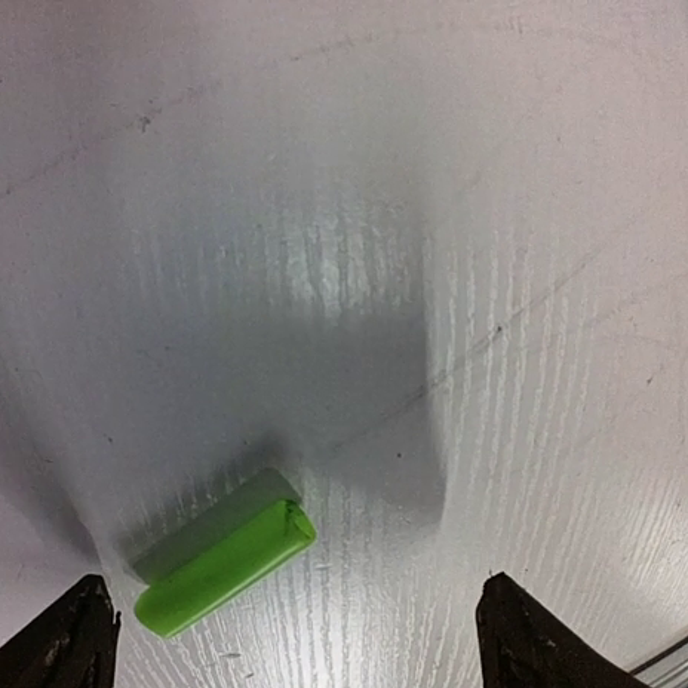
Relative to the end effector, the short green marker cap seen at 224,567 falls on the left.
